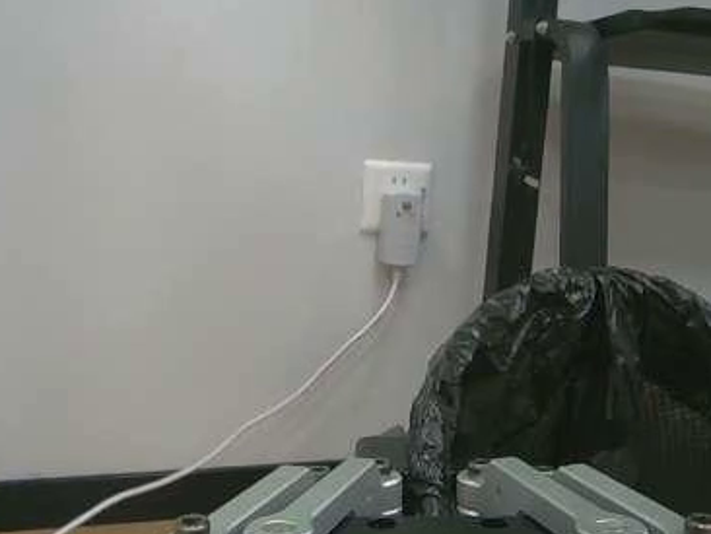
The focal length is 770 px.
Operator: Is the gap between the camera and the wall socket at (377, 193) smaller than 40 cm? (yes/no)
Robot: No
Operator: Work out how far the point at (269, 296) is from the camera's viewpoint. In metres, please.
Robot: 0.882 m, roughly.
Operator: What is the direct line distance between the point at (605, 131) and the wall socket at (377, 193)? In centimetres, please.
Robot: They're about 28.7 cm apart.
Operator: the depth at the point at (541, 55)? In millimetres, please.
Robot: About 749 mm from the camera.
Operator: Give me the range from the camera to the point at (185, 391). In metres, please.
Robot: That's 0.878 m.
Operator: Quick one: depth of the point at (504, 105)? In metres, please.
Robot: Around 0.807 m.
